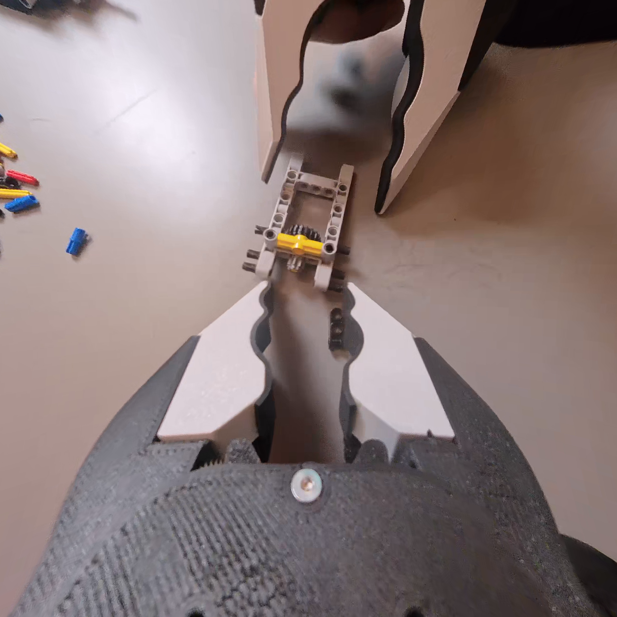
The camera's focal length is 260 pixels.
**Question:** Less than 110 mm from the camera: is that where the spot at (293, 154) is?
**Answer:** no

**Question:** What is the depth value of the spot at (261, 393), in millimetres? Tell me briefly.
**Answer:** 72 mm.

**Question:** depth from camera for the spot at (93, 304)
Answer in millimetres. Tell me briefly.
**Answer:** Depth: 149 mm.

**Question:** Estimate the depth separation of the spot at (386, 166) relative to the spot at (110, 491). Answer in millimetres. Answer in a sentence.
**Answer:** It's 93 mm farther away.

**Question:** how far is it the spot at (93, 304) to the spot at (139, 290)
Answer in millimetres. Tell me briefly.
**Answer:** 26 mm or so.

